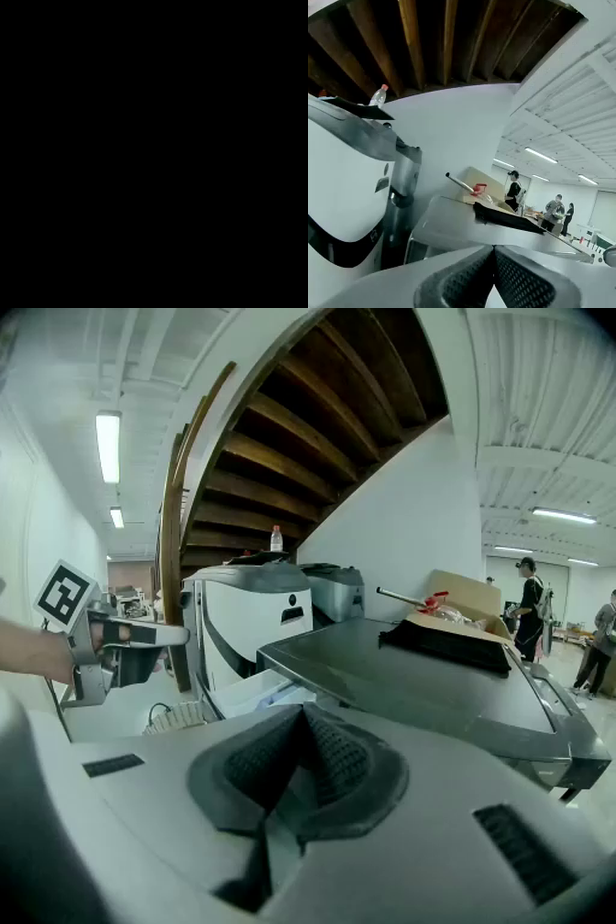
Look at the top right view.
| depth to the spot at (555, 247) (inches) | 13.4 |
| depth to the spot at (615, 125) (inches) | 57.7 |
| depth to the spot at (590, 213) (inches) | 139.2 |
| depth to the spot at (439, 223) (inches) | 13.8 |
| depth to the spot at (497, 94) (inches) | 72.0 |
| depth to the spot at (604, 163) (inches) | 101.2 |
